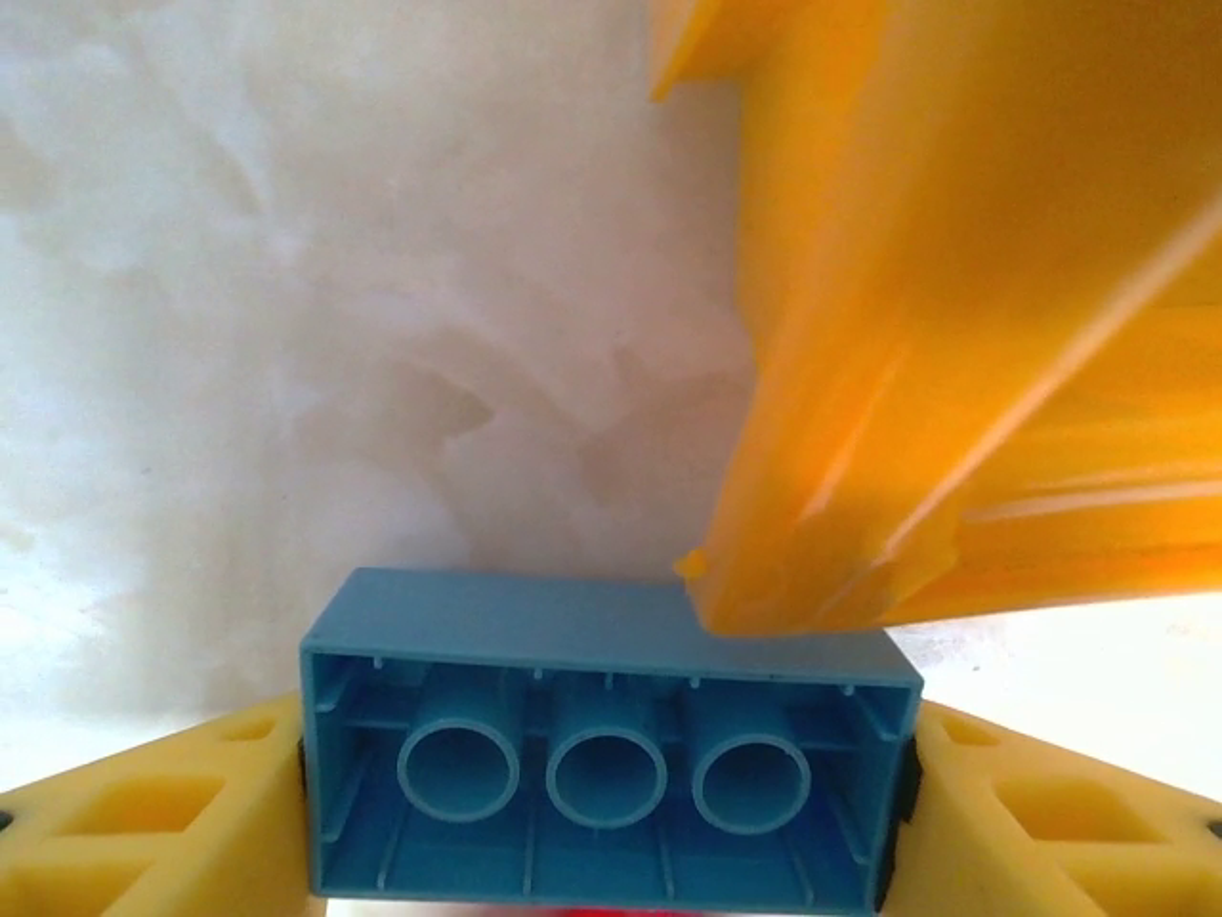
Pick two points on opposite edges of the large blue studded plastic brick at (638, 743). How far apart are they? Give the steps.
True size ≈ 6.2 cm
Edge pixels: (306, 731), (902, 753)
Apparent size = √((902 - 306)² + (753 - 731)²) = 596 px
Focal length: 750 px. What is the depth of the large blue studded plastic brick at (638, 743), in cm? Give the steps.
Depth = focal length · true size / apparent size = 750 · 6.2 / 596 = 7.8 cm
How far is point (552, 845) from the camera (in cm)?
8.3
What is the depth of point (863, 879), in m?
0.083
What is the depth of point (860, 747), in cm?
8.3
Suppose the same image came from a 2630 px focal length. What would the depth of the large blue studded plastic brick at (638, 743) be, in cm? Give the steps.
Depth = focal length · true size / apparent size = 2630 · 6.2 / 596 = 27.4 cm
